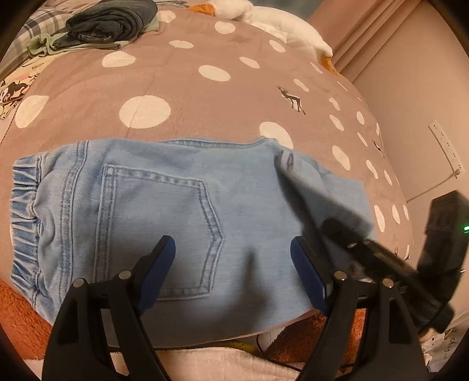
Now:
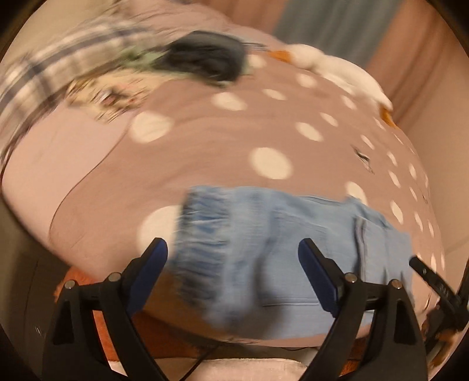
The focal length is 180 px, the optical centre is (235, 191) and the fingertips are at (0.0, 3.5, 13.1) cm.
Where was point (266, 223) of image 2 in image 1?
[87, 185]
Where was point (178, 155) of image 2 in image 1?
[45, 129]
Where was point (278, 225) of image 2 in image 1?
[109, 186]
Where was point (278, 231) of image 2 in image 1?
[108, 194]
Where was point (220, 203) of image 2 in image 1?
[36, 170]
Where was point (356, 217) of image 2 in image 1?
[272, 162]
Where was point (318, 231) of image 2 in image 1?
[188, 187]
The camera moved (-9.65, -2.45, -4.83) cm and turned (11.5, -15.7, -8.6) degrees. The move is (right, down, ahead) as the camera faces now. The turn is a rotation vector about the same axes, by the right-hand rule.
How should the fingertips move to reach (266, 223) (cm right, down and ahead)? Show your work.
Match in image 1: (87, 185)
Lens distortion: too large to triangulate
Depth ≈ 16.3 cm
Right of the camera = (x − centre x) × depth / focal length = (266 − 235) × 16.3 / 180 = 2.8 cm
Down from the camera = (y − centre y) × depth / focal length = (223 − 191) × 16.3 / 180 = 2.9 cm
From the fingertips = (right, down, depth) − fingertips = (2.8, 2.9, 16.3) − (0.0, 3.5, 13.1) = (2.8, -0.6, 3.2) cm
Between the fingers? no
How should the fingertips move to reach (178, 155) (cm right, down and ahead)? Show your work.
Match in image 1: (45, 129)
Lens distortion: too large to triangulate
Depth ≈ 22.5 cm
Right of the camera ≈ -7.4 cm
Down from the camera ≈ -4.7 cm
From the fingertips = (right, down, depth) − fingertips = (-7.4, -4.7, 22.5) − (0.0, 3.5, 13.1) = (-7.4, -8.2, 9.4) cm
Between the fingers? no
